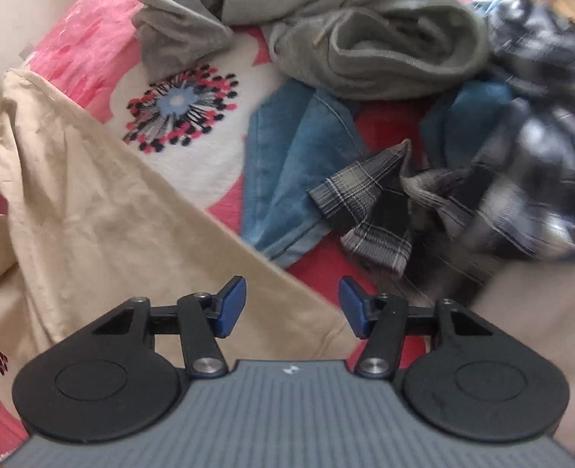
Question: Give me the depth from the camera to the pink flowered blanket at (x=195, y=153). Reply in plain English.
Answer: I'd say 9 inches.

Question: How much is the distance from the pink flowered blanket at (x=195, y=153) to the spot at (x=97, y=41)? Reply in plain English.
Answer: That's roughly 16 inches.

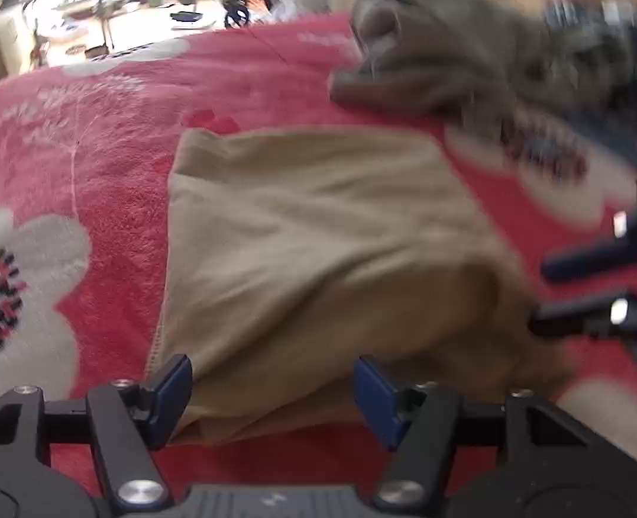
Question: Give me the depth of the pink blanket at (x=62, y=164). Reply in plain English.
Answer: I'd say 15 inches.

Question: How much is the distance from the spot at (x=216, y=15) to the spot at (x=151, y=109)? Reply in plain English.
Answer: That's roughly 86 inches.

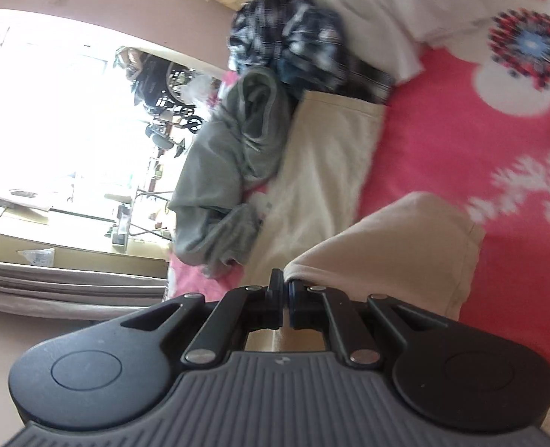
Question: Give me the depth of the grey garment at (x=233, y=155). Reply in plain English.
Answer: I'd say 21 inches.

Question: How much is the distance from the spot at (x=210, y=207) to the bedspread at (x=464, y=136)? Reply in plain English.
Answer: That's roughly 19 inches.

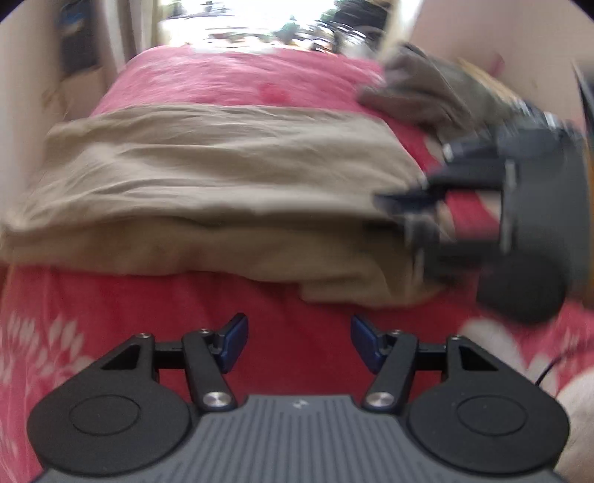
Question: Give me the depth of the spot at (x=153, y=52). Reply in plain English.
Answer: I'd say 18 inches.

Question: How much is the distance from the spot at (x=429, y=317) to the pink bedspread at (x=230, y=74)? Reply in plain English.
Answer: That's roughly 19 inches.

